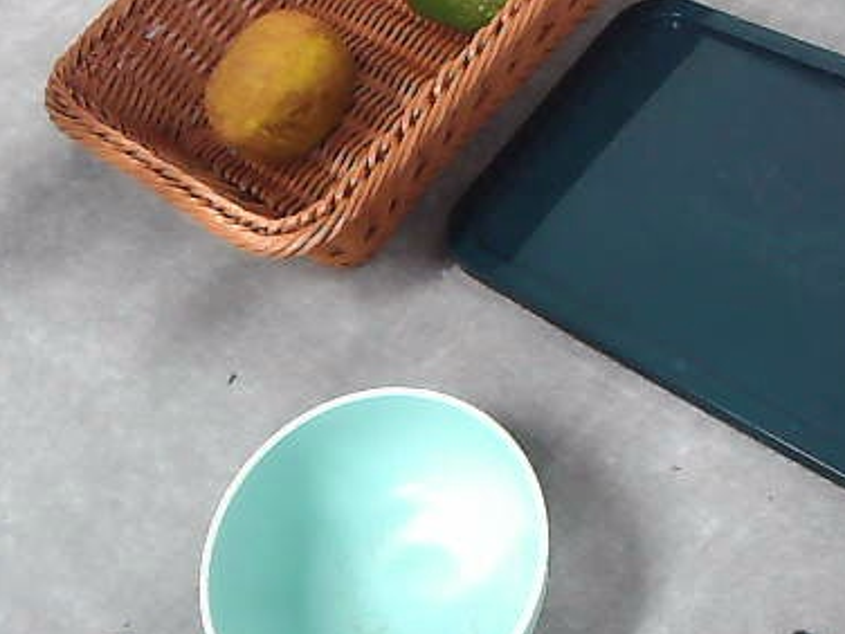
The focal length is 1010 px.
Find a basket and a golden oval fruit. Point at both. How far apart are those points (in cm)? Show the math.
Basket: at (331, 228), depth ≈ 39.0 cm
Golden oval fruit: at (279, 86), depth ≈ 44.6 cm
Offset in the image plane ≈ 7.9 cm
Depth offset = 44.6 - 39.0 = 5.6 cm
Total distance = √(offset in the image plane² + depth offset²) = √(7.9² + 5.6²) = 9.7 cm
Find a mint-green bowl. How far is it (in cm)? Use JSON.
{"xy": [376, 558], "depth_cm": 38.8}
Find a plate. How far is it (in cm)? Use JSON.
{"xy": [825, 250], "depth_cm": 39.2}
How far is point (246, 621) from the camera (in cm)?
35.6
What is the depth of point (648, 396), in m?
0.390
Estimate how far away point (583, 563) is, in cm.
36.9
